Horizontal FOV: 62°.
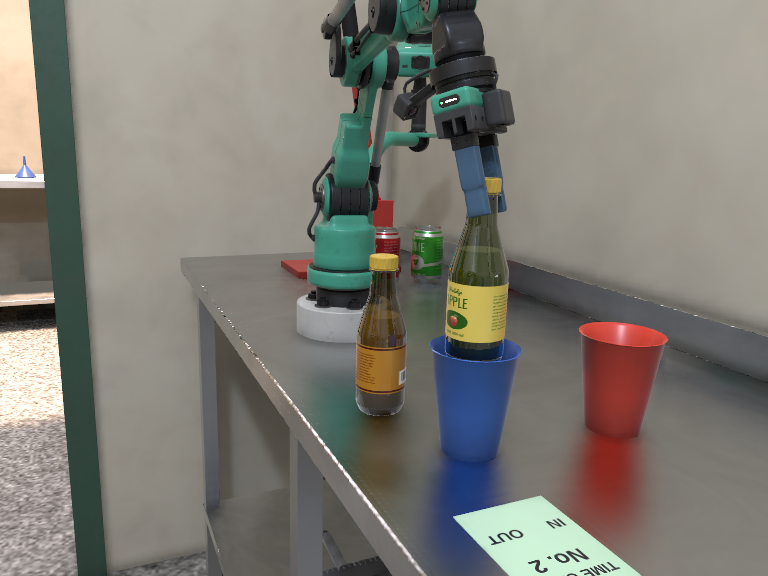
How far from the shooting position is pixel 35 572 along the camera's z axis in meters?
1.749

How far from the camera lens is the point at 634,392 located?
0.634 m

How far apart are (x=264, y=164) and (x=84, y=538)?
109.2 cm

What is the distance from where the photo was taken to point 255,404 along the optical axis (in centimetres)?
182.8

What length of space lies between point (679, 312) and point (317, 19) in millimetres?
1199

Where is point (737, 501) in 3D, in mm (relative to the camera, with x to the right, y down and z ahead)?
(296, 179, 540)

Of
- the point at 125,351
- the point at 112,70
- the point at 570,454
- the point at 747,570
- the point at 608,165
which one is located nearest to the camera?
the point at 747,570

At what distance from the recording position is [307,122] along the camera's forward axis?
1.718m

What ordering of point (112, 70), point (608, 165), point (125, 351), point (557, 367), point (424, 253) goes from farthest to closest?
point (125, 351) → point (112, 70) → point (424, 253) → point (608, 165) → point (557, 367)

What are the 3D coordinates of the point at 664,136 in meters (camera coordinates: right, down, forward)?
(0.421, -0.227, 0.967)

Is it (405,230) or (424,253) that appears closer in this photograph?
(424,253)

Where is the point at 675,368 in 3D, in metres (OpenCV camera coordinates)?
(0.392, 0.108, 0.867)

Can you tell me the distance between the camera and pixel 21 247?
4.245m

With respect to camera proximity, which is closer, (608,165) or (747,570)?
(747,570)

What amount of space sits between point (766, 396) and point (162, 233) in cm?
135.4

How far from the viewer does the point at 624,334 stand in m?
0.693

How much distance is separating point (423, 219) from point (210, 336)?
2.020ft

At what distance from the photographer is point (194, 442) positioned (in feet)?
5.833

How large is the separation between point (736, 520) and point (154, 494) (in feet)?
5.219

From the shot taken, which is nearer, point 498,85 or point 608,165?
point 608,165

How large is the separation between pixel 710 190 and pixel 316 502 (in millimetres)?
691

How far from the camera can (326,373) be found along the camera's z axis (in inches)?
31.89

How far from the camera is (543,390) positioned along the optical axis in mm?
775
